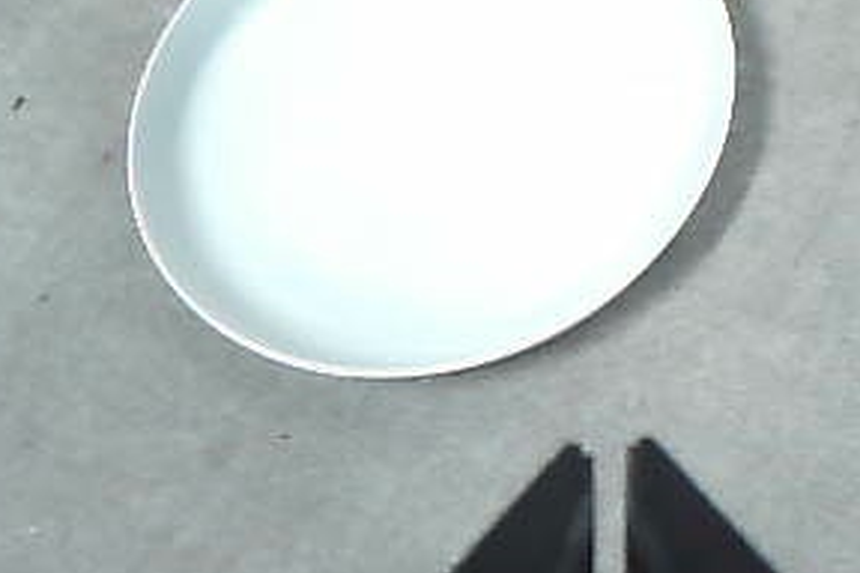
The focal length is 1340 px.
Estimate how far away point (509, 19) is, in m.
0.428
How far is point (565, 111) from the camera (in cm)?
40.6
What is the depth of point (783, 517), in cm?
34.0
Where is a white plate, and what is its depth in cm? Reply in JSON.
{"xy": [437, 105], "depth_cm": 41.5}
